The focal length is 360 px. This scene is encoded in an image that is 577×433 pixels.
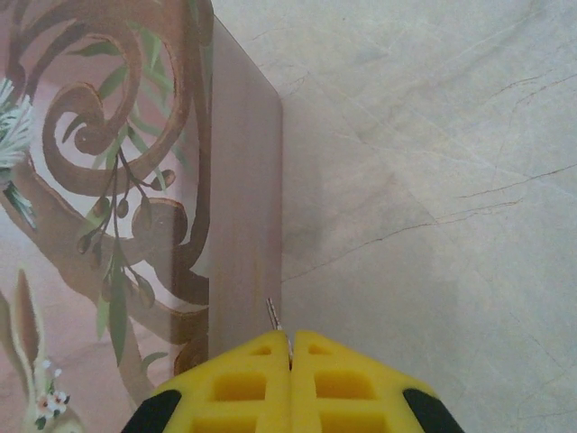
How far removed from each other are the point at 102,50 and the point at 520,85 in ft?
0.47

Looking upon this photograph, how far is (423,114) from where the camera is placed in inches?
5.69

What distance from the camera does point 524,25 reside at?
0.14m

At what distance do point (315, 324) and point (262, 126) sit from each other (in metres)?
0.09

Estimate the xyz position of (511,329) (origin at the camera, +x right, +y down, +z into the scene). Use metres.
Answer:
(0.086, 0.043, 0.133)

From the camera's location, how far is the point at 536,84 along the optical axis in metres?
0.13

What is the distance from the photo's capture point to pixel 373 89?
15.1 cm

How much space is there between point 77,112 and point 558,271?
164 millimetres

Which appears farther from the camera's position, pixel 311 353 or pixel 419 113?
pixel 419 113

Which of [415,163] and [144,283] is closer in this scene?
[144,283]

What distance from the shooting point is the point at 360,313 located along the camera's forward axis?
150mm

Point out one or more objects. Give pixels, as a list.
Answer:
- key (274, 316)

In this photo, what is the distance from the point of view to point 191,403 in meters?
0.06

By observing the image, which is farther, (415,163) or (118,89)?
(415,163)

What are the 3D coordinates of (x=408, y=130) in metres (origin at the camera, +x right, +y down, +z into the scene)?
(0.052, -0.036, 0.146)

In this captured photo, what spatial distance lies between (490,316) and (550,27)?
0.11 m

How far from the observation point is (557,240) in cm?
13.0

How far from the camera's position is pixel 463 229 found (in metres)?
0.14
